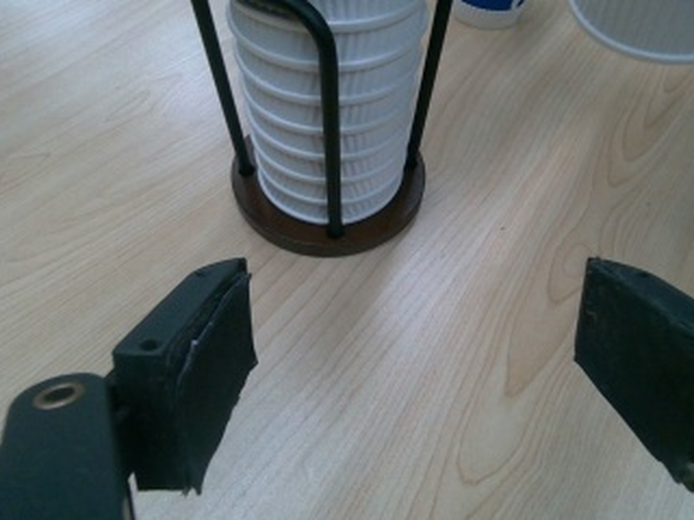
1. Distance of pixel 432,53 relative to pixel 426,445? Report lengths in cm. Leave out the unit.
16.9
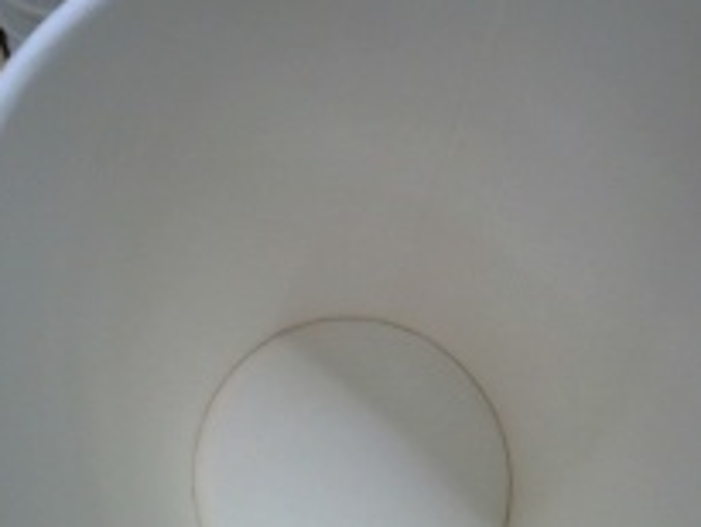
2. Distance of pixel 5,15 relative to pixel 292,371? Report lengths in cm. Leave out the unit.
15.8
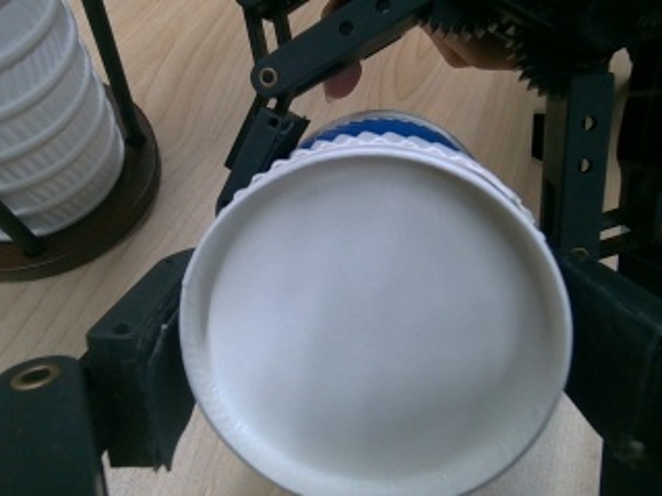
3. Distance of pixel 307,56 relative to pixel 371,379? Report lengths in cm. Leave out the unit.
7.8
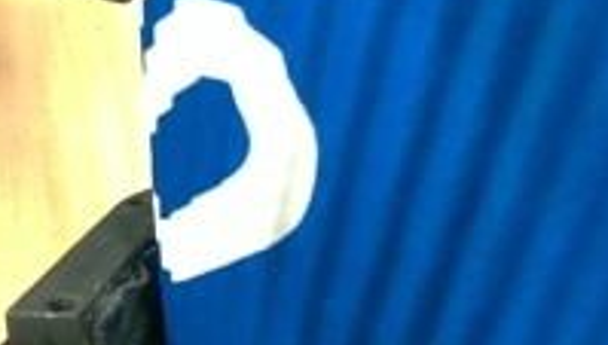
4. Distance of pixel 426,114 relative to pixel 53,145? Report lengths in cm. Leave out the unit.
29.6
